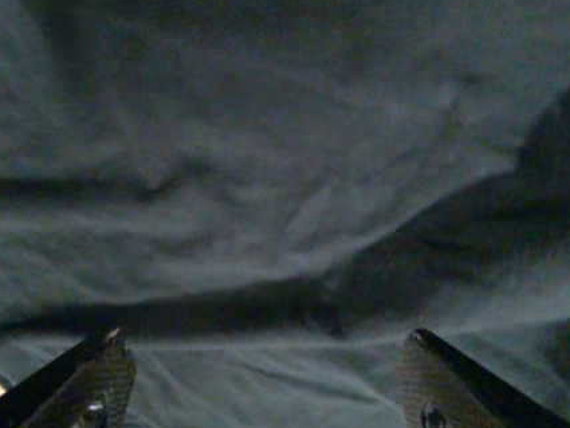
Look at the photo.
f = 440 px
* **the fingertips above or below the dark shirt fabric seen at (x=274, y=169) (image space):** Below.
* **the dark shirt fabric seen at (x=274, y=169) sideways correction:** 0.4 centimeters to the right.
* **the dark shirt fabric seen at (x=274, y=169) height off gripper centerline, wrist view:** 1.4 centimeters up.
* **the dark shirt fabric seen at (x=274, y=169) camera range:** 17.8 centimeters.
